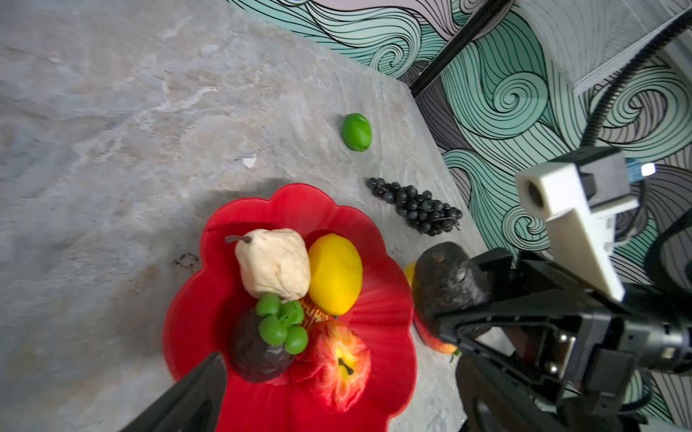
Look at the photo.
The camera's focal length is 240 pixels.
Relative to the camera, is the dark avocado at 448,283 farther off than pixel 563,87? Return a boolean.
False

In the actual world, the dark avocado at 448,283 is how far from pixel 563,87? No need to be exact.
0.66m.

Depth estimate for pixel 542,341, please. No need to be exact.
0.15m.

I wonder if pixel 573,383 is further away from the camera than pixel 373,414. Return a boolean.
False

